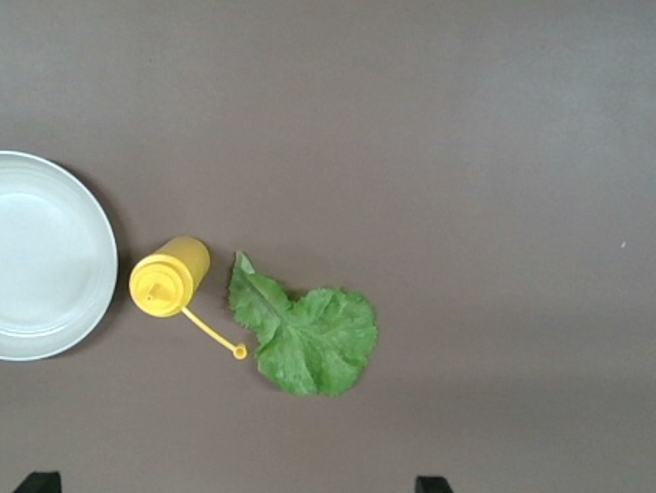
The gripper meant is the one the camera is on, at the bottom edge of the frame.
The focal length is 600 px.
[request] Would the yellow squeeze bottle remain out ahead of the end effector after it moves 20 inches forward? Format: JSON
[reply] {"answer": false}
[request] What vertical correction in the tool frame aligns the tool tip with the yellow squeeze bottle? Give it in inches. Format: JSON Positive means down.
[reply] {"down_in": -0.8}
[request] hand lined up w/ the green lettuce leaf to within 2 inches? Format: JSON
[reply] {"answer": false}
